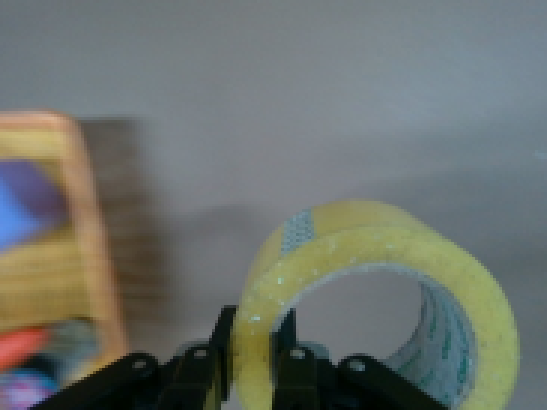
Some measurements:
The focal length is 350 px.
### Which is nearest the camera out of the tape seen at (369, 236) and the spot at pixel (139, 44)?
The tape seen at (369, 236)

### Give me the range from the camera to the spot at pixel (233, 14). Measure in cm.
31 cm

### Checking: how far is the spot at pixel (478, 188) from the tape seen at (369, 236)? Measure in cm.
28 cm

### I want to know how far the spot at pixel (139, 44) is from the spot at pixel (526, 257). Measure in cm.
44 cm

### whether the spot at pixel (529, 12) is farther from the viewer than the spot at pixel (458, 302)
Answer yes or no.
Yes

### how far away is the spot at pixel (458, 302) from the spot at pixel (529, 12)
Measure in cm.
33 cm

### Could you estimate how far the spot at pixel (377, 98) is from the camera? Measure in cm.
33 cm

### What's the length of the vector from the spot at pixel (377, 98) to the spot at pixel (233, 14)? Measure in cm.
15 cm

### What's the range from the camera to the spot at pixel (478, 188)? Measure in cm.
34 cm

